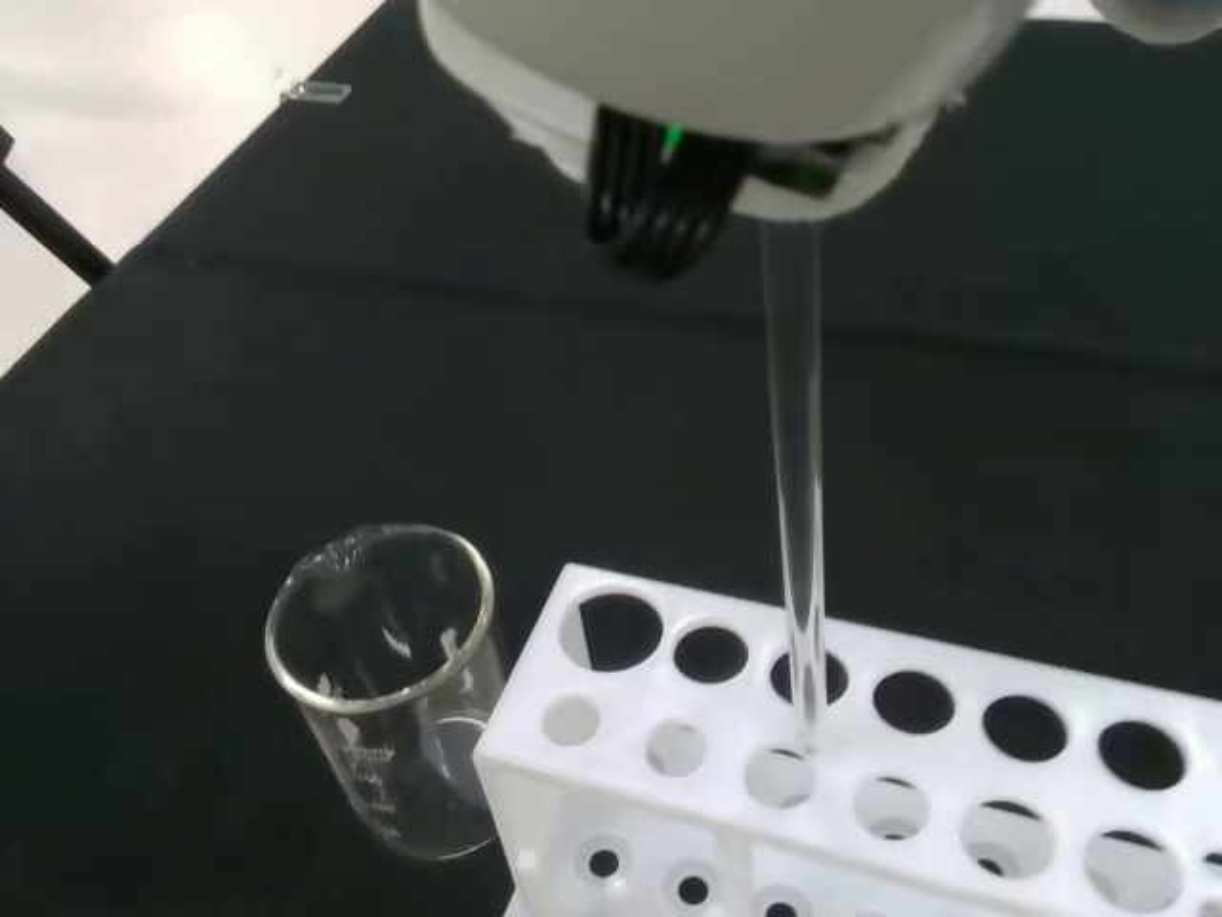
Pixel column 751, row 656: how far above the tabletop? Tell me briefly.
Its height is 3.5 inches.
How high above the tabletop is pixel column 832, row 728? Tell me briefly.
It's 3.5 inches up.
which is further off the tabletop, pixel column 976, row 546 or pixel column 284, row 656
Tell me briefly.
Pixel column 284, row 656 is higher.
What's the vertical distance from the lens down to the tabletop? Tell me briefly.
The camera is at 14.3 inches.
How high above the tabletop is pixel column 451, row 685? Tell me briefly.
Its height is 3.5 inches.
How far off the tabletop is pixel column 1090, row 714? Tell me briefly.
It's 3.5 inches up.
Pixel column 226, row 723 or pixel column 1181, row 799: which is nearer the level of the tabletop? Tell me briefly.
It's pixel column 226, row 723.
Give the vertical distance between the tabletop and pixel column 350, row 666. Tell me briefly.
Its height is 2.4 inches.
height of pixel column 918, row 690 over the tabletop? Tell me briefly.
It's 2.9 inches up.
